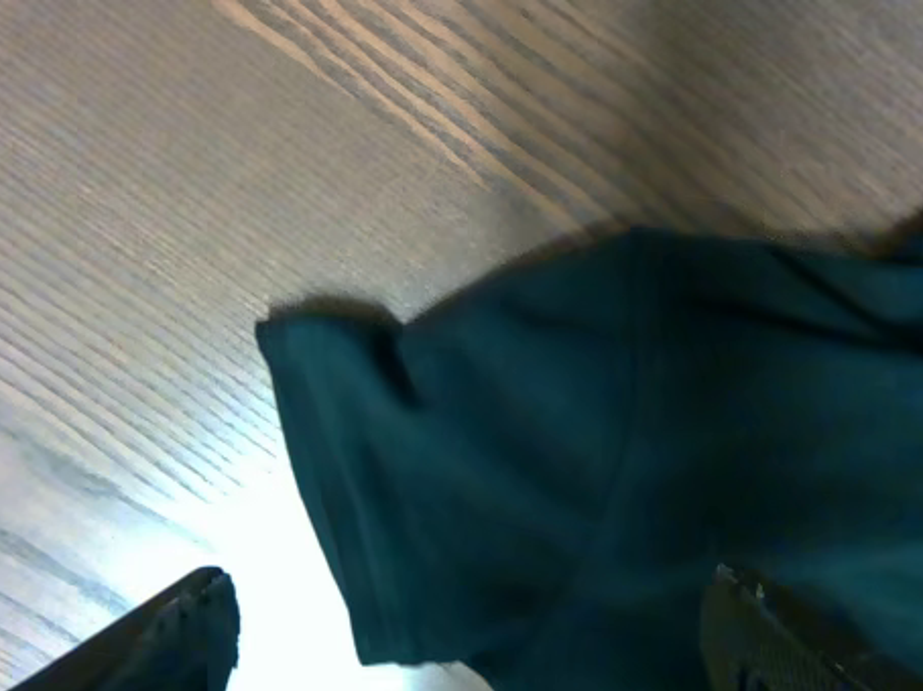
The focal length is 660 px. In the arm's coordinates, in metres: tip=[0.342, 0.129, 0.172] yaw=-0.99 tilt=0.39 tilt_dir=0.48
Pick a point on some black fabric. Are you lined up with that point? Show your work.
Black fabric: pixel (682, 403)
Going straight down, the gripper lands at: (452, 418)
Offset right in the picture ≈ 0.096 m
Offset up in the picture ≈ 0.008 m
Picture right, in the arm's axes = (cos(yaw), sin(yaw)) = (cos(-0.99), sin(-0.99)) = (0.549, -0.836)
Picture up, in the arm's axes = (-sin(yaw), cos(yaw)) = (0.836, 0.549)
Move = offset right * picture right + offset up * picture up = 0.096 * (0.549, -0.836) + 0.008 * (0.836, 0.549) = (0.059, -0.076) m
Goal = tip + move = (0.342, 0.129) + (0.059, -0.076) = (0.401, 0.053) m
Length of the move = sqrt(0.059^2 + (-0.076)^2) = 0.096 m
Lined up (within 0.02 m)? 0.096 >= 0.02, so no
